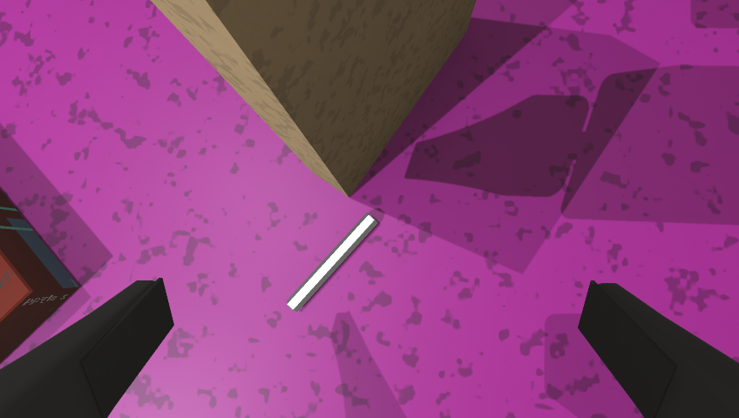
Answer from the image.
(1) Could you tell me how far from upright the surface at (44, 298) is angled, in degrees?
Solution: 0
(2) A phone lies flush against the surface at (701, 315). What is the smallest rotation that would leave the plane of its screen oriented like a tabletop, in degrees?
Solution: 0
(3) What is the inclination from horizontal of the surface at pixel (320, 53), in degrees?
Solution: 90
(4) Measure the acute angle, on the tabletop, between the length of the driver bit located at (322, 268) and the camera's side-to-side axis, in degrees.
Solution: 48
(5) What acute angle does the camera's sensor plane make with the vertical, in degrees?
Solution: 81
